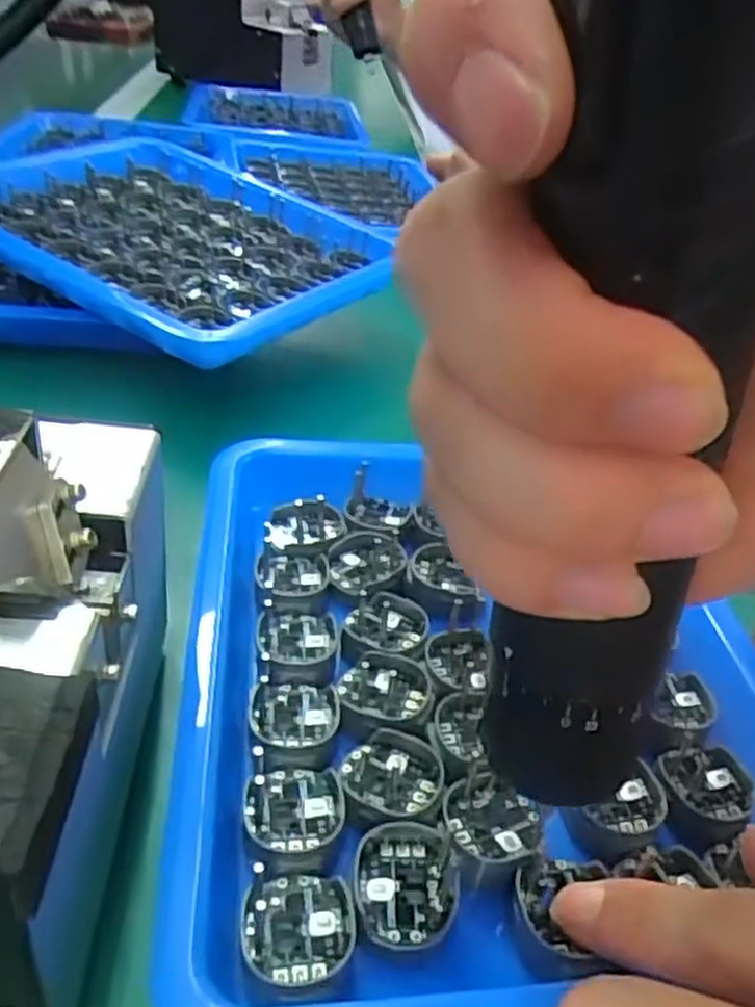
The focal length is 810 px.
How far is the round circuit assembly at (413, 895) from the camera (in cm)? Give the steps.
Endpoints: (407, 822), (407, 951)
True size: about 3.1 cm
Apparent size = 951 - 822 = 129 px
Depth = focal length * true size / apparent size = 810 * 3.1 / 129 = 19.5 cm
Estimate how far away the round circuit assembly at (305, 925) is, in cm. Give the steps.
Endpoints: (239, 932), (356, 932)
True size: about 2.6 cm
Apparent size = 356 - 239 = 117 px
Depth = focal length * true size / apparent size = 810 * 2.6 / 117 = 18.0 cm
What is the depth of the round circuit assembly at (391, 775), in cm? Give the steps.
Endpoints: (338, 775), (444, 775)
True size: about 2.8 cm
Apparent size = 444 - 338 = 106 px
Depth = focal length * true size / apparent size = 810 * 2.8 / 106 = 21.4 cm
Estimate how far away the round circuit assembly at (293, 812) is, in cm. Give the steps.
Endpoints: (242, 812), (345, 812)
True size: about 2.6 cm
Apparent size = 345 - 242 = 103 px
Depth = focal length * true size / apparent size = 810 * 2.6 / 103 = 20.4 cm
